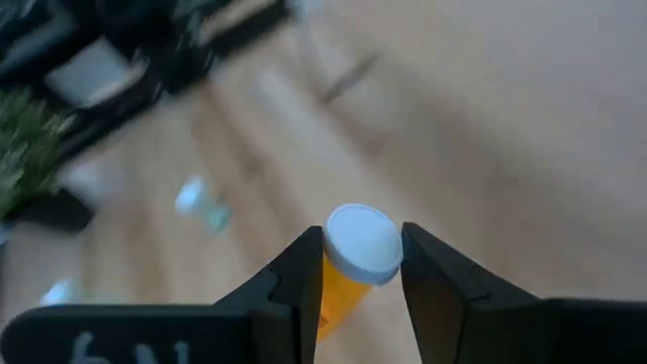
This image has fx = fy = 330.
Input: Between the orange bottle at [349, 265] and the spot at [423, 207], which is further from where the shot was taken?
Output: The spot at [423, 207]
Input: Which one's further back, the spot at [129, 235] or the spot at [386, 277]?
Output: The spot at [129, 235]
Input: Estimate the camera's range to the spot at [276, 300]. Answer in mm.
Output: ~60 mm
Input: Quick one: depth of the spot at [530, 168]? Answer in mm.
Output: ~319 mm
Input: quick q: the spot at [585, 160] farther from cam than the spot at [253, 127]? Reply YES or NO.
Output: NO
